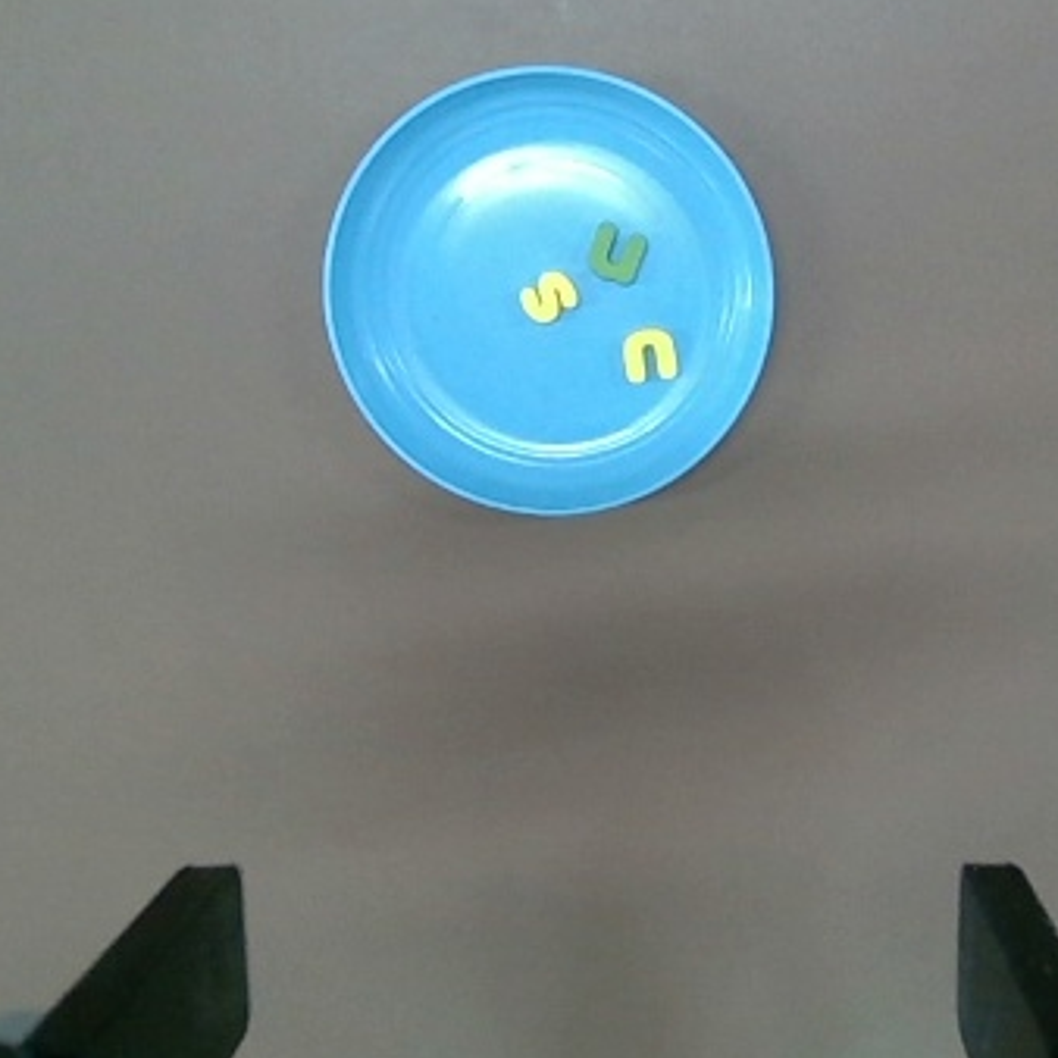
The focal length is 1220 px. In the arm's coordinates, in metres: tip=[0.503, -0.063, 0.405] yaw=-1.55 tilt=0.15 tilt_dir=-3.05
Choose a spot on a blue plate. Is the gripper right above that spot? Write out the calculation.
Blue plate: pixel (552, 248)
Going straight down, the gripper lands at: (651, 366)
Error right in the picture ≈ -0.043 m
Error up in the picture ≈ 0.054 m
Picture right, in the arm's axes = (cos(yaw), sin(yaw)) = (cos(-1.55), sin(-1.55)) = (0.021, -1.000)
Picture up, in the arm's axes = (-sin(yaw), cos(yaw)) = (1.000, 0.021)
Move = error right × picture right + error up × picture up = -0.043 × (0.021, -1.000) + 0.054 × (1.000, 0.021) = (0.053, 0.044) m
Target = tip + move = (0.503, -0.063) + (0.053, 0.044) = (0.556, -0.019) m
Length of the move = √(0.053² + 0.044²) = 0.069 m
Lined up (within 0.02 m)? 0.069 ≥ 0.02, so no
